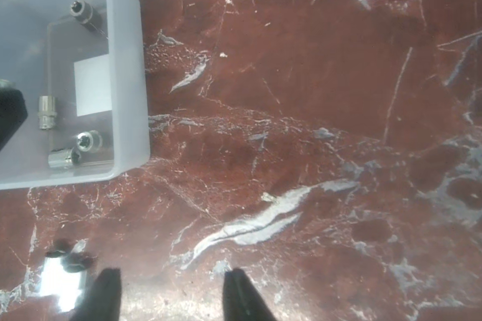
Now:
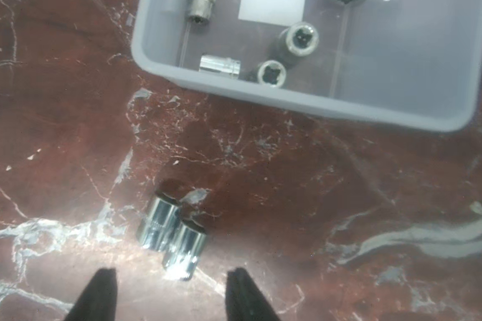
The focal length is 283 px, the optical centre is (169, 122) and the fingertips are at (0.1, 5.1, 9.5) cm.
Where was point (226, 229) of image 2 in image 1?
[102, 264]
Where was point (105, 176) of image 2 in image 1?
[23, 249]
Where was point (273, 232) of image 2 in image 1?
[133, 258]
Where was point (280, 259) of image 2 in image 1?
[142, 277]
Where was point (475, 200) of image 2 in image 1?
[263, 191]
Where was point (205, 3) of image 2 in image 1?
[47, 119]
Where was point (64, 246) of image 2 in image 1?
[8, 307]
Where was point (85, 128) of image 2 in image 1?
[6, 219]
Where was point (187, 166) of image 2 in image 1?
[70, 226]
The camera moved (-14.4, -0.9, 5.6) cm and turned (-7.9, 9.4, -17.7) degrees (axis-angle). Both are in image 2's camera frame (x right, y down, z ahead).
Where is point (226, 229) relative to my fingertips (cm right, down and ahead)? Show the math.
In image 1: (102, 264)
Lens distortion: small
Without the rotation = (102, 264) rotated by (7.9, -9.4, 17.7) degrees = (21, 192)
Shift in x = 21 - 226 = -205 px
Pixels from centre = 21 - 169 = -148 px
Depth = (focal length * move right - pixels from centre * move ahead) / shift = (283 * (-14.4) - (-148) * 5.6) / (-205) = (-4075.2 - (-828.8)) / (-205) = -3246.4 / (-205) = 15.8 cm
Right of the camera ≈ 3.2 cm
Down from the camera ≈ 5.6 cm
From the fingertips = (right, down, depth) - fingertips = (3.2, 5.6, 15.8) - (0.1, 5.1, 9.5) = (3.1, 0.5, 6.3) cm
Between the fingers? no
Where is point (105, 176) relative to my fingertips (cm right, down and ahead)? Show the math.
In image 1: (23, 249)
Lens distortion: small
Without the rotation = (23, 249) rotated by (7.9, -9.4, 17.7) degrees = (-63, 157)
Shift in x = -63 - 105 = -168 px
Pixels from centre = -63 - 169 = -232 px
Depth = (focal length * move right - pixels from centre * move ahead) / shift = (283 * (-14.4) - (-232) * 5.6) / (-168) = (-4075.2 - (-1299.2)) / (-168) = -2776 / (-168) = 16.5 cm
Right of the camera ≈ -3.8 cm
Down from the camera ≈ 2.9 cm
From the fingertips = (right, down, depth) - fingertips = (-3.8, 2.9, 16.5) - (0.1, 5.1, 9.5) = (-3.9, -2.2, 7.0) cm
Between the fingers? no
